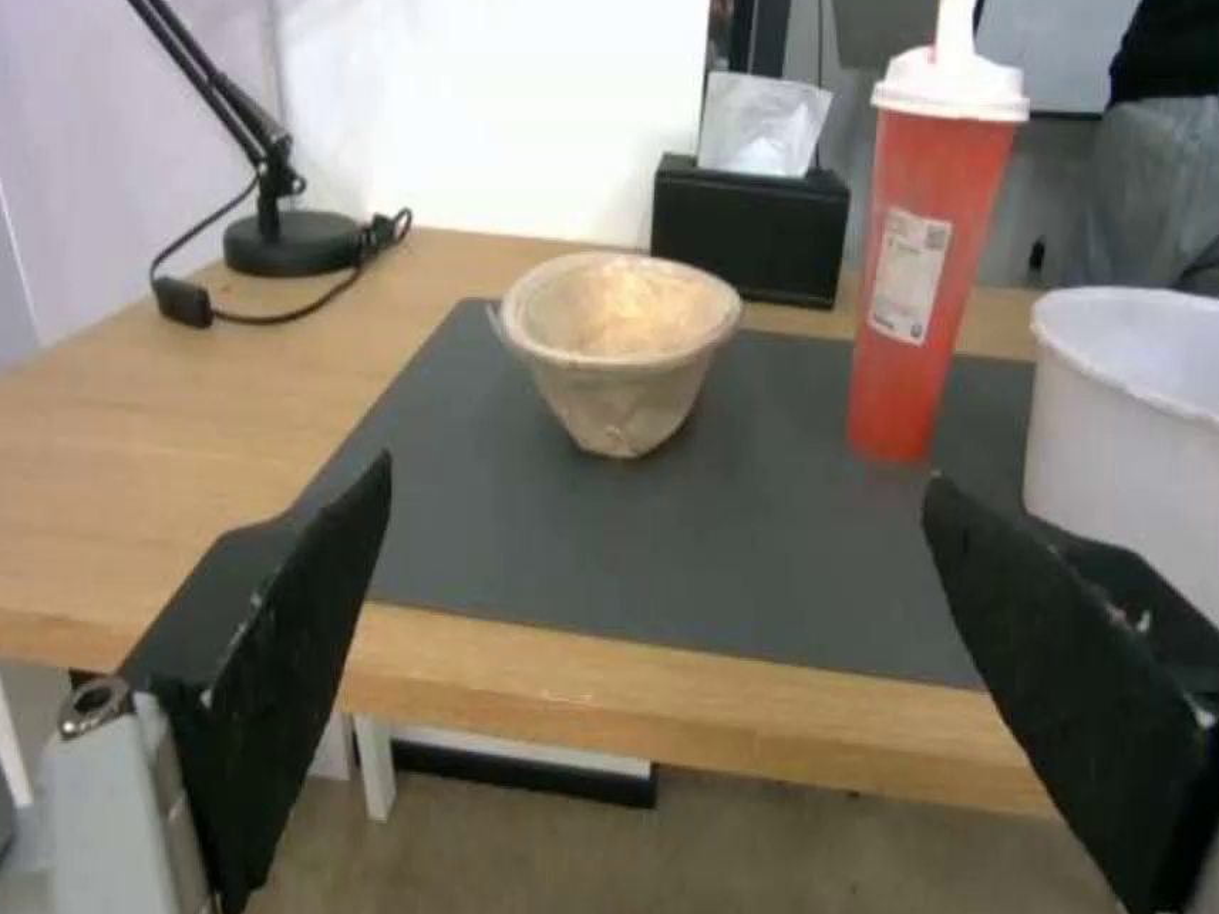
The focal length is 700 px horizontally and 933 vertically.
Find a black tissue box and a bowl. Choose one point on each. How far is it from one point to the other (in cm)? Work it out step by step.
Black tissue box: at (767, 235), depth ≈ 71.4 cm
Bowl: at (605, 380), depth ≈ 39.0 cm
Gap across the image ≈ 22.9 cm
Depth gap = 71.4 − 39.0 = 32.4 cm
Straight-line distance = √(gap across the image² + depth gap²) = √(22.9² + 32.4²) = 39.7 cm
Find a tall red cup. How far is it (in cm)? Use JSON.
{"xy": [952, 107], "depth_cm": 37.5}
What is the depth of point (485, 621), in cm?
32.7
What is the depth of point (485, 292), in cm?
70.5
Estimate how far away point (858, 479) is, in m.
0.442
